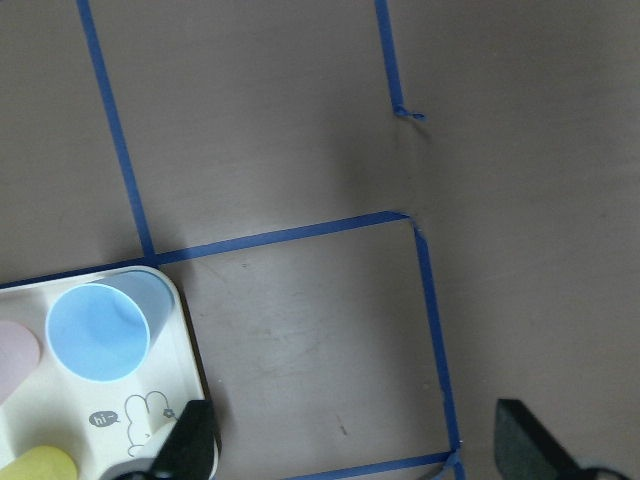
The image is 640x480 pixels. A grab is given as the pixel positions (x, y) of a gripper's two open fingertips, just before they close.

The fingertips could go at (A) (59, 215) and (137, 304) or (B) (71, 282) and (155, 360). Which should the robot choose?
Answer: B

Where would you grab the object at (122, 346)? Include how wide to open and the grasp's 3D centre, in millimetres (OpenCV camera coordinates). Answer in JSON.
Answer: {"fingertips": [[77, 277], [151, 363]], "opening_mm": 90, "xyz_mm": [-165, 63, 370]}

